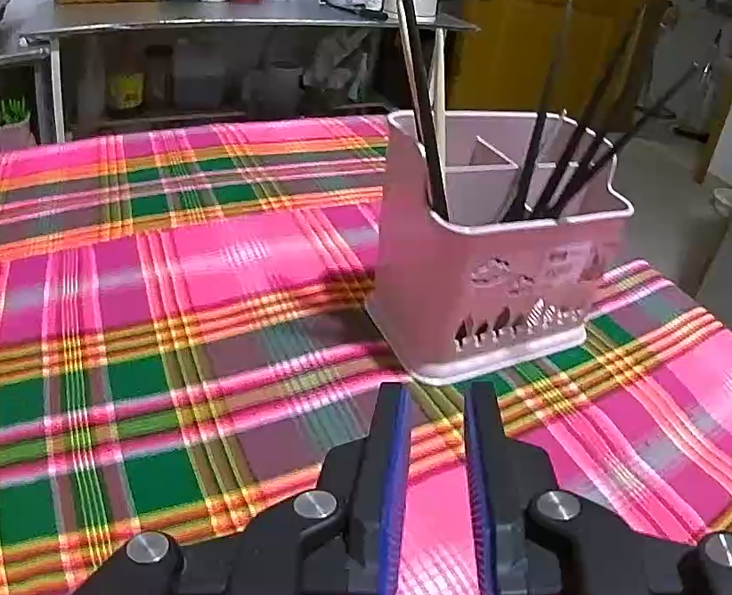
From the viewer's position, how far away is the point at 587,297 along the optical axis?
0.362 metres

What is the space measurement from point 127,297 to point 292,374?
138 mm

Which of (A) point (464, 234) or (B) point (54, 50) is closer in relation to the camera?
(A) point (464, 234)

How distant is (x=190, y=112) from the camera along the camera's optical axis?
1509mm

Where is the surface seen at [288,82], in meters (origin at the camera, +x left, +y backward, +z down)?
(0.250, -1.577, -0.650)

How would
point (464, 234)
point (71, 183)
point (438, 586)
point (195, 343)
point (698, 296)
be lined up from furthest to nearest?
point (698, 296) → point (71, 183) → point (195, 343) → point (464, 234) → point (438, 586)

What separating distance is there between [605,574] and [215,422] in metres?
0.264

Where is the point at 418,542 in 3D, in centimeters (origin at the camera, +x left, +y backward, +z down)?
(-2.2, -25.1, 12.2)

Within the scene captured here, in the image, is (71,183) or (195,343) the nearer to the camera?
(195,343)

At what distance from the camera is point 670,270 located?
189.1cm

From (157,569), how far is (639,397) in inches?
13.78

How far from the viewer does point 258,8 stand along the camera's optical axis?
1279 mm

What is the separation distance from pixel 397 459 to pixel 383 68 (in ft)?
6.023

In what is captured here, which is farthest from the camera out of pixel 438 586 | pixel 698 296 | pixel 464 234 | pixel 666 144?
pixel 666 144

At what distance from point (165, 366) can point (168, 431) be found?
0.051 meters

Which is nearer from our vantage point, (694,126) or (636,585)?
(636,585)

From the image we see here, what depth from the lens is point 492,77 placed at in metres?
1.619

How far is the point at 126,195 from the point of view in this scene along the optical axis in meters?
0.483

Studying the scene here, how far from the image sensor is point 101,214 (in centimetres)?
44.5

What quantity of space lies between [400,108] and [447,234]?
152.6cm

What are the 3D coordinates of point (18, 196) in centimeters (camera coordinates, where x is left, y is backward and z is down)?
(34.9, -45.7, -9.1)

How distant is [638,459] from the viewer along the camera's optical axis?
0.301 m

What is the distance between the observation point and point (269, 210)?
1.573 feet
